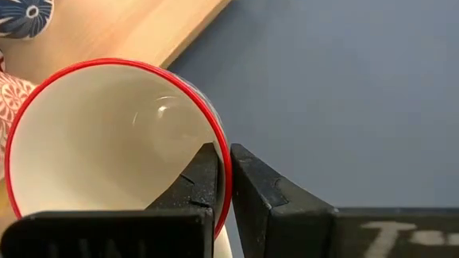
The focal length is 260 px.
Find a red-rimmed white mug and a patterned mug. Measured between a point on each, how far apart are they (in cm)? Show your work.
Red-rimmed white mug: at (115, 122), depth ≈ 12.7 cm
Patterned mug: at (6, 91), depth ≈ 19.7 cm
Offset across the image ≈ 11.1 cm
Depth offset = 19.7 − 12.7 = 7.0 cm
Straight-line distance = √(offset across the image² + depth offset²) = √(11.1² + 7.0²) = 13.1 cm
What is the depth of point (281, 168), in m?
0.21
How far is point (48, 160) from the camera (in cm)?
10.4
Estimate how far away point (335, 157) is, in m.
0.21
